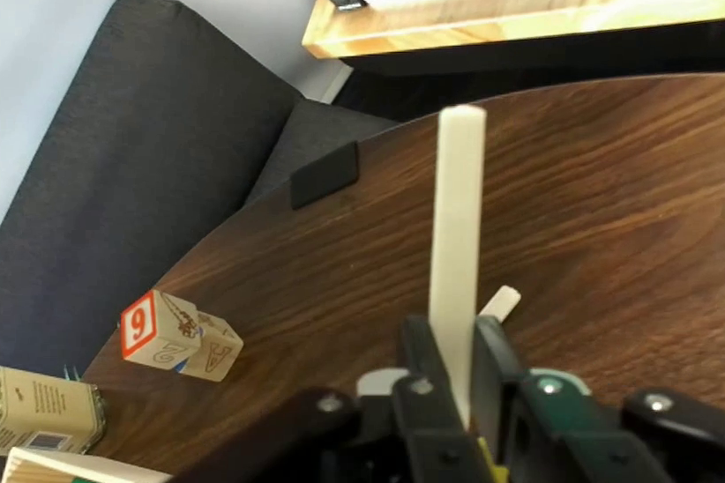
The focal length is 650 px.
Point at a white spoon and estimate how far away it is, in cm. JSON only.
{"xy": [457, 250], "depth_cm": 16.0}
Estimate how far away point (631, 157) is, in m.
0.267
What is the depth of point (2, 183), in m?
1.466
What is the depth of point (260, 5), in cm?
153.7
